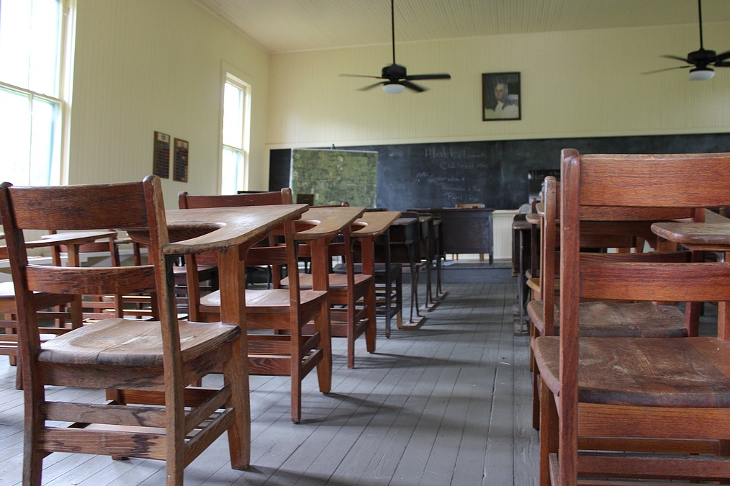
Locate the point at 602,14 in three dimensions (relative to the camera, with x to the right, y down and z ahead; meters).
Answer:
(3.58, -3.45, 7.83)

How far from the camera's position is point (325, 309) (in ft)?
7.23

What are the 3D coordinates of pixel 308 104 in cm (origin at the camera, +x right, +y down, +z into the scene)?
(-103, -254, 961)

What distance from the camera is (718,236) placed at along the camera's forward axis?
3.19 ft

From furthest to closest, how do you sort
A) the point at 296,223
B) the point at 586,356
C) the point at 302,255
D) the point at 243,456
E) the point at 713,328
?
1. the point at 713,328
2. the point at 302,255
3. the point at 296,223
4. the point at 243,456
5. the point at 586,356

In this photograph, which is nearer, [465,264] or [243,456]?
[243,456]

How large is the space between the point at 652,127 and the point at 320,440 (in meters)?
8.29

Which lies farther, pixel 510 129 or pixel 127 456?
pixel 510 129

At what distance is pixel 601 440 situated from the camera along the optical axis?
129 cm

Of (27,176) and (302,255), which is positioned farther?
(27,176)

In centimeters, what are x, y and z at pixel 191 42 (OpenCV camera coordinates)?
(-243, -283, 744)

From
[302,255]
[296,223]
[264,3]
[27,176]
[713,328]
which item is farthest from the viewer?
[264,3]

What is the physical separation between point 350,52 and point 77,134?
17.4ft

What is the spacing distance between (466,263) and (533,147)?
2236 mm

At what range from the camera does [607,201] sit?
790 mm

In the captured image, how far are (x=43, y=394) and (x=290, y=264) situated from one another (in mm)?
811

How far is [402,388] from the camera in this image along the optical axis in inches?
91.7

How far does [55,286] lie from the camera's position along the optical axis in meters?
1.19

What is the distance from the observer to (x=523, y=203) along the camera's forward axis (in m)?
8.67

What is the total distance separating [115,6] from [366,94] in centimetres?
435

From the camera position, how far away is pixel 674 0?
289 inches

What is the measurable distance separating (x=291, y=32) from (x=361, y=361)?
7.42 meters

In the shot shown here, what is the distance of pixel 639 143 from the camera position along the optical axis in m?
8.20
